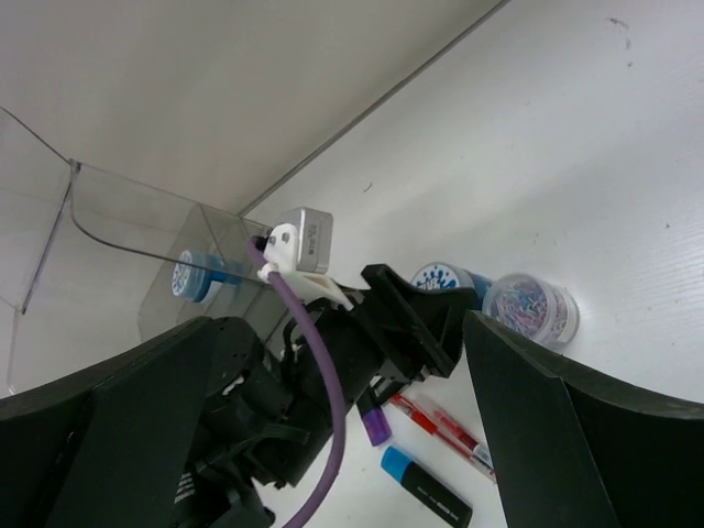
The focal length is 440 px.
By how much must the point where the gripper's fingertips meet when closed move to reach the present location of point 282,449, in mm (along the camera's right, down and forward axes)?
(-39, 94, 119)

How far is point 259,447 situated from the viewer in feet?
0.859

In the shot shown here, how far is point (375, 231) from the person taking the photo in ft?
1.883

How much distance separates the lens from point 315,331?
0.821 ft

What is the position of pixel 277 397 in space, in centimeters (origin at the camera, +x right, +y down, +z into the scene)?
(-4.4, 7.5, 25.0)

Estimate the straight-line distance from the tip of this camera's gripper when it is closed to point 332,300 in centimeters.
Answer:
14.2

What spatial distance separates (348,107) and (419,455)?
502 mm

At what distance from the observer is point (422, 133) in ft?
1.815

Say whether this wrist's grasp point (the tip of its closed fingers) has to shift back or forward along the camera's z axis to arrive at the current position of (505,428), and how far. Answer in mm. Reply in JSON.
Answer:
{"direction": "back", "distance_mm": 39}

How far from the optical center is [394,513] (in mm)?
445

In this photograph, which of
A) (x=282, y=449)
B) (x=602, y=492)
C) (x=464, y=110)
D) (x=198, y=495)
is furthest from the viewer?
(x=464, y=110)

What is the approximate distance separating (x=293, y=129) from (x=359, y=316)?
0.501 m

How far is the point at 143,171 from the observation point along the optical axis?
77.6 centimetres

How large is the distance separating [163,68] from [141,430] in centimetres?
61.3

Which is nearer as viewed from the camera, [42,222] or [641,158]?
[641,158]

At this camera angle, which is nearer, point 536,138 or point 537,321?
point 537,321

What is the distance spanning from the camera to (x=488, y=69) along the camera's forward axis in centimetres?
49.5

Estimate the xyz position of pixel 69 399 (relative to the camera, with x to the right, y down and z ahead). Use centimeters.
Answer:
(-5.1, 2.4, 7.7)

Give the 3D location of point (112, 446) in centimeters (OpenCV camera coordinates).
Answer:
(-4.8, 3.6, 8.6)

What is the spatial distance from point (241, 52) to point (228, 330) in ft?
1.522

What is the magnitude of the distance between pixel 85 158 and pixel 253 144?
0.291 m

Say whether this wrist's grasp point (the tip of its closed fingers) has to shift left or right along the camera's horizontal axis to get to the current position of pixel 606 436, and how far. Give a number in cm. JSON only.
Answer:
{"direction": "right", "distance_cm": 4.4}

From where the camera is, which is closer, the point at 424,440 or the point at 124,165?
the point at 424,440

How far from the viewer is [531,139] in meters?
0.432

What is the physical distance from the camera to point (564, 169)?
397mm

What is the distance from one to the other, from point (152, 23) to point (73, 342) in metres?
0.561

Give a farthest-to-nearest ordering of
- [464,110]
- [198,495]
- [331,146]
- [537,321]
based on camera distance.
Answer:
1. [331,146]
2. [464,110]
3. [537,321]
4. [198,495]
